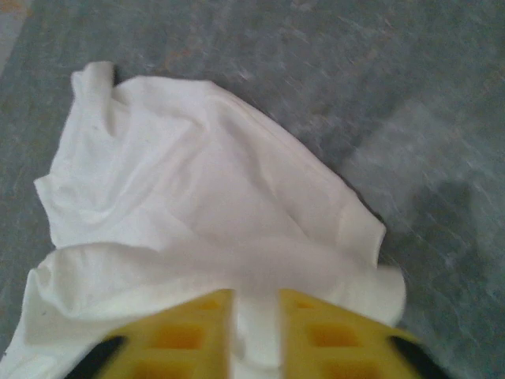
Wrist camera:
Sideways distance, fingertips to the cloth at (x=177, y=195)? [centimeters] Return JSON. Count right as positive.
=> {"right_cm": -5.5}
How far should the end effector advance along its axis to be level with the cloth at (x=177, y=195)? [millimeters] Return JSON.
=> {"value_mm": 123}
